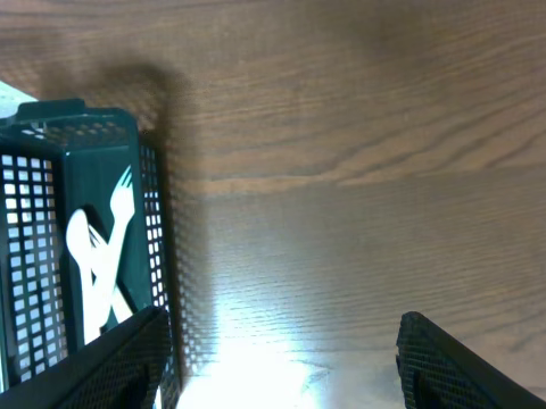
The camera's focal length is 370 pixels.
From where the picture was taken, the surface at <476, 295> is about thirty-five centimetres away.
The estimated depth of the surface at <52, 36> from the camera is thirty-eight centimetres.
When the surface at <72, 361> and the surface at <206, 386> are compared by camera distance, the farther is the surface at <206, 386>.
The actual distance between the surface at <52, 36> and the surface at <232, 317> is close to thirty-four centimetres.
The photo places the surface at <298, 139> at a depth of thirty-six centimetres.
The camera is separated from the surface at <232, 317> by thirty-seven centimetres.
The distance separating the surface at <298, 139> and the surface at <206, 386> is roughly twenty-six centimetres.
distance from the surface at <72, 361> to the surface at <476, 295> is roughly thirty-seven centimetres
